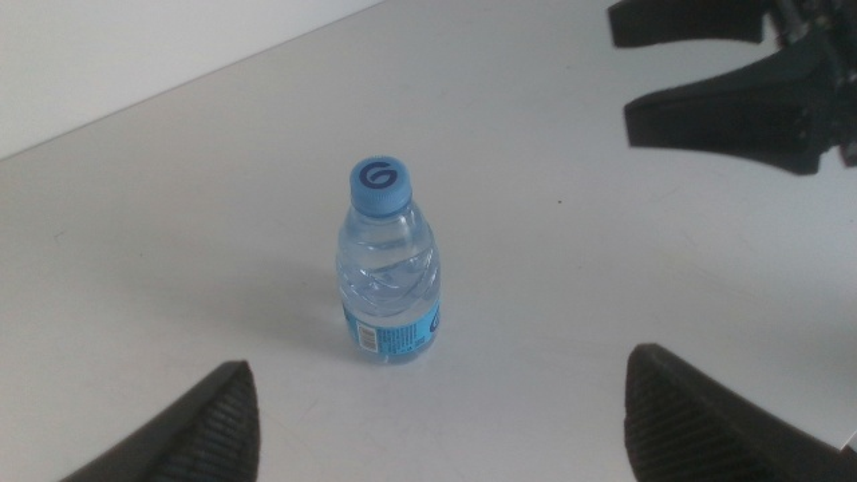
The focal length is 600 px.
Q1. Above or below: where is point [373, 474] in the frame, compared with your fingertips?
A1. Below

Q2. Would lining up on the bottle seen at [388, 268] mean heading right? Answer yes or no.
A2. No

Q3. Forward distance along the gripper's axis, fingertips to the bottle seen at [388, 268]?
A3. Approximately 20.9 centimeters

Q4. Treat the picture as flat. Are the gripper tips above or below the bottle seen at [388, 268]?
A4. Below

